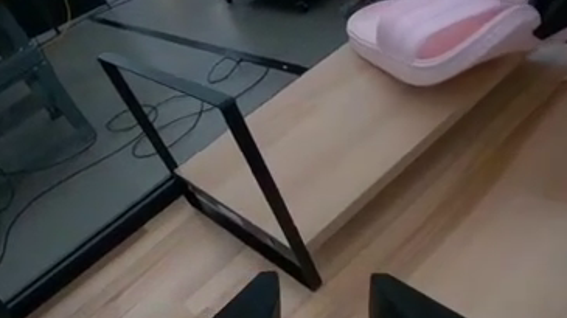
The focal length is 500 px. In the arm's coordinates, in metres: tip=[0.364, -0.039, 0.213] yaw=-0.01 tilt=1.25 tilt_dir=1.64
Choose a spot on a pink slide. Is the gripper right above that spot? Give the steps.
Pink slide: pixel (454, 20)
Going straight down, the gripper lands: below the picture
Gap right in the picture ≈ 0.124 m
Gap up in the picture ≈ 0.374 m
Picture right, in the arm's axes = (cos(yaw), sin(yaw)) = (cos(-0.01), sin(-0.01)) = (1.000, -0.010)
Picture up, in the arm's axes = (-sin(yaw), cos(yaw)) = (0.010, 1.000)
Move = gap right * picture right + gap up * picture up = 0.124 * (1.000, -0.010) + 0.374 * (0.010, 1.000) = (0.128, 0.373) m
Target = tip + move = (0.364, -0.039) + (0.128, 0.373) = (0.492, 0.334) m
Distance to move = sqrt(0.128^2 + 0.373^2) = 0.394 m
Lined up (within 0.02 m)? 0.394 >= 0.02, so no
